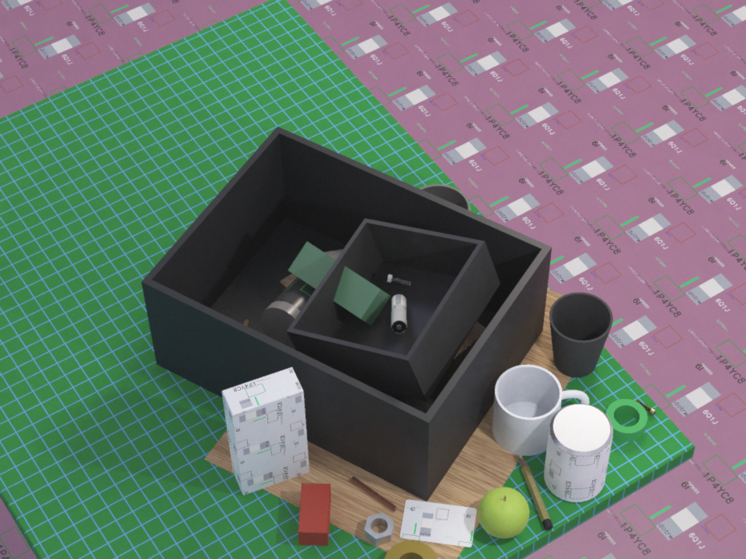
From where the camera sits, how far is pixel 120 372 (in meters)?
2.205

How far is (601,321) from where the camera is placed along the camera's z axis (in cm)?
216.9

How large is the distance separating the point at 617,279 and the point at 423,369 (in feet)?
4.802

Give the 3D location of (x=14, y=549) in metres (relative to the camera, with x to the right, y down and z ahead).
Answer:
(-0.628, 0.473, 3.023)

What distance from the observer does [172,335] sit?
6.994 ft

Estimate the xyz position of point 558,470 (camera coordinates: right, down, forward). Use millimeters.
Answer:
(219, 226, 2035)

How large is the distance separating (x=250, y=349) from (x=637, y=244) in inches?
61.13

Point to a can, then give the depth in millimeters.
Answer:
(577,453), 1993 millimeters

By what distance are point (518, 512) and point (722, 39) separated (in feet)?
6.736

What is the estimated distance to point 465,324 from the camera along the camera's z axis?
2.051 metres

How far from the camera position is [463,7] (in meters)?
3.879

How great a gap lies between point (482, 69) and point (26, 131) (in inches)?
58.96

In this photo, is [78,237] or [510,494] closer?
[510,494]

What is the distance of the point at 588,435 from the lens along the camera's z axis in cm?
200.6

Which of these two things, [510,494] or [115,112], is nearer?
[510,494]

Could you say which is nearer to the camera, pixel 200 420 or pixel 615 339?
pixel 200 420

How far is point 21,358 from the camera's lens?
2221 mm

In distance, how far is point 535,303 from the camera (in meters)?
2.146
